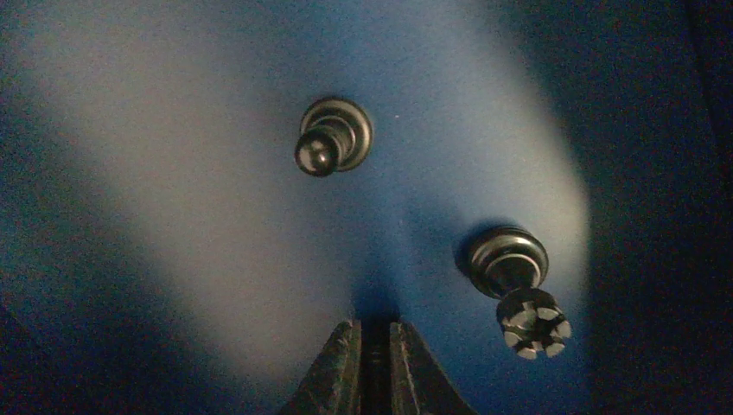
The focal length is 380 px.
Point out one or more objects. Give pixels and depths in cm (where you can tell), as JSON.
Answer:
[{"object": "black pawn", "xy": [329, 140]}, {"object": "navy box", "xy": [173, 173], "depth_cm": 8.9}]

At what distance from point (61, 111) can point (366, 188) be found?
74mm

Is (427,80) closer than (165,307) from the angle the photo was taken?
Yes

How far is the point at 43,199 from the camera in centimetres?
9.6

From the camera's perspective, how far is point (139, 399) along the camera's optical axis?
0.119 meters

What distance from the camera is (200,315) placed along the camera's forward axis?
104mm

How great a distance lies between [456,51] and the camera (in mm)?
74

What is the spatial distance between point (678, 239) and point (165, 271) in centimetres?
12.5

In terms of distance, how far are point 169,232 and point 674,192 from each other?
11.8 centimetres

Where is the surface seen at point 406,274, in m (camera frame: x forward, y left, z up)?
(0.093, -0.010, -0.017)

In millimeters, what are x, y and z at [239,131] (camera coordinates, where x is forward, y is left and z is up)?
(84, 29, 17)

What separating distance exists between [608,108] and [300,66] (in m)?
0.063

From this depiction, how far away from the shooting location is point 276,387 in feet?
0.363

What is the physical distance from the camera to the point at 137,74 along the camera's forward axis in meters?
0.082

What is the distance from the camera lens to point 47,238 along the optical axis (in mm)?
100

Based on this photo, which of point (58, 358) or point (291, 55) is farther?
point (58, 358)

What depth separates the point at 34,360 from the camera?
4.42 inches

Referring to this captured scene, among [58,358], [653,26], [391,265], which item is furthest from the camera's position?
[58,358]
